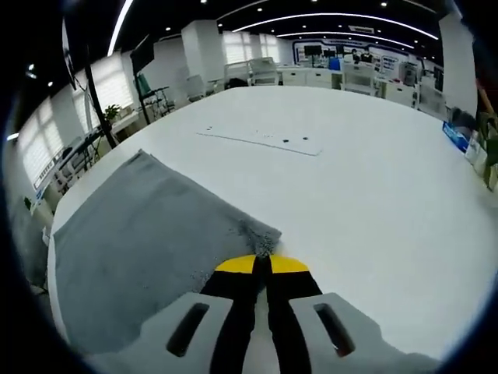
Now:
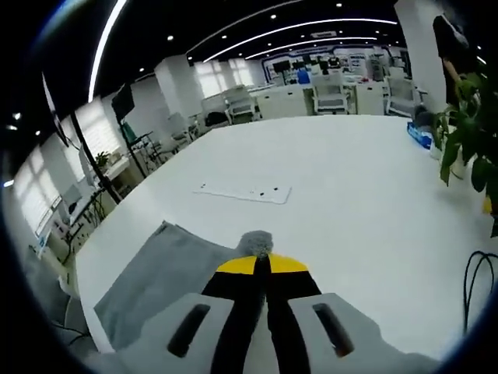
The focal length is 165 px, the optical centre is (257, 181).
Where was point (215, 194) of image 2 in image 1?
[222, 136]
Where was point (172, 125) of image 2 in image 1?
[190, 87]
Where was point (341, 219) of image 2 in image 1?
[390, 190]
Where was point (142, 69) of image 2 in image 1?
[168, 28]
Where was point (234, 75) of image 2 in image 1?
[262, 49]
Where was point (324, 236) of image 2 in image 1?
[372, 207]
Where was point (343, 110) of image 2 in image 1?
hidden
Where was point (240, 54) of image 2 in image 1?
[272, 31]
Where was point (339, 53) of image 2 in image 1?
[373, 52]
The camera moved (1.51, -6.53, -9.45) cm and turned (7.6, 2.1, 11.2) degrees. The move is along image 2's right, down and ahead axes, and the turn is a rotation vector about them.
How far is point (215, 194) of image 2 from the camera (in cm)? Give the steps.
In image 1: (222, 136)
Lens distortion: small
Corrected for the turn = (222, 136) rotated by (-7.6, -2.1, -11.2) degrees = (211, 166)
Parallax in y = 166 - 194 = -28 px
Pixels from centre = 166 - 181 = -15 px
Depth = (focal length * move down - pixels from centre * move ahead) / parallax = (165 * (-6.53) - (-15) * (-9.45)) / (-28) = (-1077.45 - 141.75) / (-28) = -1219.2 / (-28) = 43.5 cm
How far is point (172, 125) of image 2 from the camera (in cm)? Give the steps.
In image 1: (190, 87)
Lens distortion: too large to triangulate
Depth by eye ~ 312.5 cm
